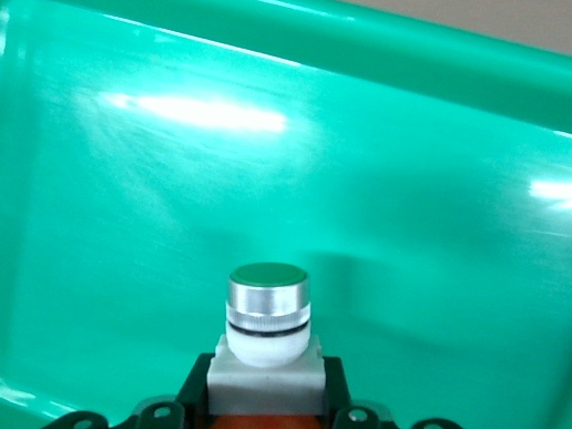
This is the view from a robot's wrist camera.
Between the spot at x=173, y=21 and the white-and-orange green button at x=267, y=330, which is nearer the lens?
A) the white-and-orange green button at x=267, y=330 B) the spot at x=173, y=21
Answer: A)
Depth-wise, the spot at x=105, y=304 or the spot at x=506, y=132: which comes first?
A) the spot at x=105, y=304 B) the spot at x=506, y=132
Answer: B)
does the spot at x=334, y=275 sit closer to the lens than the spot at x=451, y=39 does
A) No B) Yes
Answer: A)
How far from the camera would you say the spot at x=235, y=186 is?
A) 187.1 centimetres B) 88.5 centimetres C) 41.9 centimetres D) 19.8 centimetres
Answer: D)
